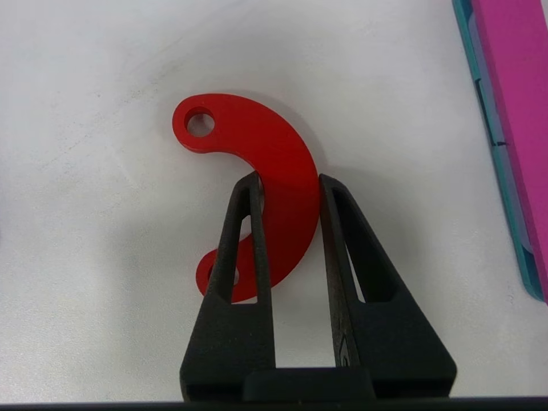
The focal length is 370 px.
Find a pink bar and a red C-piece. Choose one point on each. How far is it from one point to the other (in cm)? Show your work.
Pink bar: pixel (512, 24), depth ≈ 11.8 cm
Red C-piece: pixel (251, 135), depth ≈ 11.6 cm
Gap across the image ≈ 9.2 cm
Depth gap = 11.8 - 11.6 = 0.2 cm
Total distance = √(gap across the image² + depth gap²) = √(9.2² + 0.2²) = 9.2 cm
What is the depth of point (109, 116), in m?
0.129
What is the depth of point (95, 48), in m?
0.130
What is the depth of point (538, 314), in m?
0.127
